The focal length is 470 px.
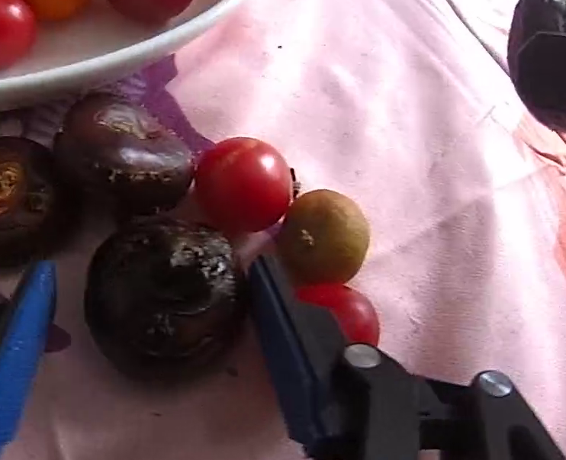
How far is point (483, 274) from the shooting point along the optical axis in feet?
0.53

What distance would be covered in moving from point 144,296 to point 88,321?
19 mm

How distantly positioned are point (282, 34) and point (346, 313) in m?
0.13

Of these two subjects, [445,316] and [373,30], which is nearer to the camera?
[445,316]

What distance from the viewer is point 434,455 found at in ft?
0.41

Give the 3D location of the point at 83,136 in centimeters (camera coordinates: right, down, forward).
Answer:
(-5.1, -2.4, 11.2)

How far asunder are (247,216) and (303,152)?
46 millimetres

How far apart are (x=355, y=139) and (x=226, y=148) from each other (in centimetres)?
6.5

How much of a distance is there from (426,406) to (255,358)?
5.6cm

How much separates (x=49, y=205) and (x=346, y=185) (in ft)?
0.33

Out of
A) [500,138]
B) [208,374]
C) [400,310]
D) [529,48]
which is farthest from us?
[500,138]

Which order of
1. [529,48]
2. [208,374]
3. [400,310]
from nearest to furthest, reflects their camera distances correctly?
1. [529,48]
2. [208,374]
3. [400,310]

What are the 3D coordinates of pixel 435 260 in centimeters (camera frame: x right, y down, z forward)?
(5.4, 1.2, 15.9)

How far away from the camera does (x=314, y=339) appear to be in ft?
0.30

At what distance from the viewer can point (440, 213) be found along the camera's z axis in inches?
6.72

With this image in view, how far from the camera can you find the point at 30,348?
3.51 inches

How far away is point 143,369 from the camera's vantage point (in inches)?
4.15

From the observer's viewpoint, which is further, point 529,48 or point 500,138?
point 500,138

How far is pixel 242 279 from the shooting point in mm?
117

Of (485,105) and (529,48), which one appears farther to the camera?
(485,105)

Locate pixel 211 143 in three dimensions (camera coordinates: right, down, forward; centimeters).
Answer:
(-2.4, -2.9, 15.6)

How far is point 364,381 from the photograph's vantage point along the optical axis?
0.08m

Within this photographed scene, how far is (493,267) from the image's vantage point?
16.4 centimetres
